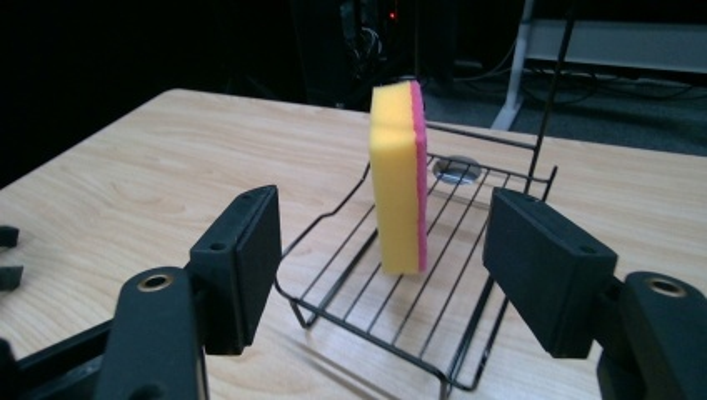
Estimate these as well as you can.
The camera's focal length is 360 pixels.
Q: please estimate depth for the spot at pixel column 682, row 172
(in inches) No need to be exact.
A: 13
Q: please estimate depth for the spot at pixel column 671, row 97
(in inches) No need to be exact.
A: 58
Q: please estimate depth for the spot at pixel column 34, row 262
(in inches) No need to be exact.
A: 15
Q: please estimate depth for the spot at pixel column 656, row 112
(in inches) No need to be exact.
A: 56
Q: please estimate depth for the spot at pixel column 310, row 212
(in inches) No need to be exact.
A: 14
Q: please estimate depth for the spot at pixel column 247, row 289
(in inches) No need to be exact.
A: 3
